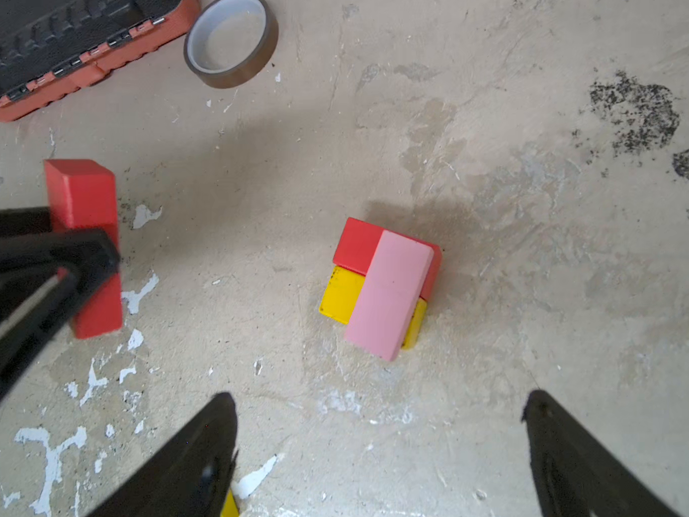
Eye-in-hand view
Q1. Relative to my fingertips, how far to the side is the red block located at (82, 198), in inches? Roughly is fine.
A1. 4 in left

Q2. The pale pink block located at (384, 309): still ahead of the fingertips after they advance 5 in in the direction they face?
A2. no

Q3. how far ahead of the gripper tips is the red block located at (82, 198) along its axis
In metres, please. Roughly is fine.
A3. 0.05 m

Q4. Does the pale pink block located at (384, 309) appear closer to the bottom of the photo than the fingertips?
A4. no

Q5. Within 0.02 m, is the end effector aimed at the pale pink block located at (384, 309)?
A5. no

